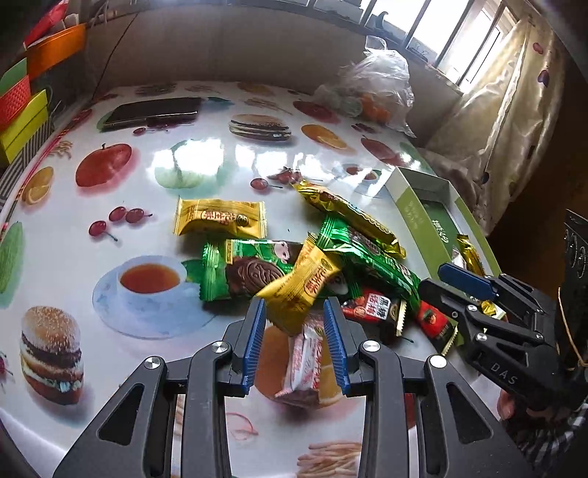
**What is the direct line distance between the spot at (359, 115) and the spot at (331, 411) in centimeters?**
52.8 cm

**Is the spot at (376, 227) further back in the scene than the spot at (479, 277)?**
yes

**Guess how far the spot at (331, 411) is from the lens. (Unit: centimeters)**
13.4 cm

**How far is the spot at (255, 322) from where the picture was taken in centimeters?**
9.6 cm

